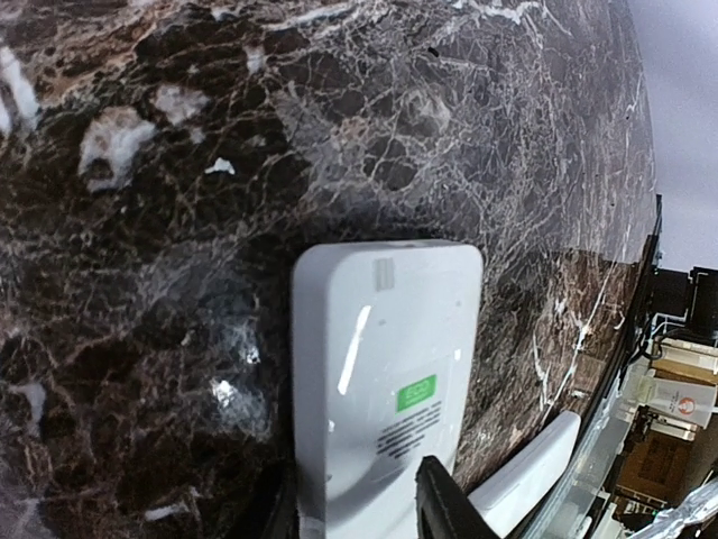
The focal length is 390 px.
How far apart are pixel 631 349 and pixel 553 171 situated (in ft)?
1.222

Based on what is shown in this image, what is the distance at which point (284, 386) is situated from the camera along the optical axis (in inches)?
3.56

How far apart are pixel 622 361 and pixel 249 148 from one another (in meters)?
0.508

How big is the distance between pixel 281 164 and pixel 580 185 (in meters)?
0.198

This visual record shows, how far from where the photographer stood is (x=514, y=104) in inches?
5.57

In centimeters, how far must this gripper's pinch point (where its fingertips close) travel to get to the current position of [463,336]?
4.7

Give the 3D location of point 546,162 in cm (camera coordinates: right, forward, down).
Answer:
(9.7, 16.6, -5.3)

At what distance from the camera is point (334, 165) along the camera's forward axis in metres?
0.091

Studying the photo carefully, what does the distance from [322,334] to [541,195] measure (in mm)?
140

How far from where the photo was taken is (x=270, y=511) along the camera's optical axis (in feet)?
0.220

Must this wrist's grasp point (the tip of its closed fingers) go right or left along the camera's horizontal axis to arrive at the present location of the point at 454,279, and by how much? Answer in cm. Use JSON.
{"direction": "right", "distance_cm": 2.4}

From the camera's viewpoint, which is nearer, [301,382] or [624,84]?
[301,382]

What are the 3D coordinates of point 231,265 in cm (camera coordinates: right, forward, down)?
(-2.5, 7.8, -0.1)

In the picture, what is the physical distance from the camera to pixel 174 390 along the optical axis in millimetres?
73

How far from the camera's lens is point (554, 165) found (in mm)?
172

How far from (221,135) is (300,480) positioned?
0.268ft

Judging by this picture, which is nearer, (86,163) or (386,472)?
(86,163)

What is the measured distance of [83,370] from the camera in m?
0.060

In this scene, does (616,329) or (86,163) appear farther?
(616,329)

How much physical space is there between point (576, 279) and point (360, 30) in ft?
0.655

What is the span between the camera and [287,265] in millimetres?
87

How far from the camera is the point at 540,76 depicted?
15.6 cm

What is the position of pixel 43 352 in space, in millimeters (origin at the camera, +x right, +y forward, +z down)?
(-57, 55, 15)

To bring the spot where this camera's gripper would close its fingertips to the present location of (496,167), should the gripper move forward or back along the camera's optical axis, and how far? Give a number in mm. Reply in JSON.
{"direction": "forward", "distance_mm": 44}

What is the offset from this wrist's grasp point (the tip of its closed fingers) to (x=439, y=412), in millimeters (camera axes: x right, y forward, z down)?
(23, 9, -14)

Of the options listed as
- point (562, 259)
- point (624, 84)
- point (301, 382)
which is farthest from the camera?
point (624, 84)

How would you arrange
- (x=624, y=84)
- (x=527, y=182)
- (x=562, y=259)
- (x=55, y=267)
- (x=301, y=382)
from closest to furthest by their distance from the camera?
(x=55, y=267) < (x=301, y=382) < (x=527, y=182) < (x=562, y=259) < (x=624, y=84)
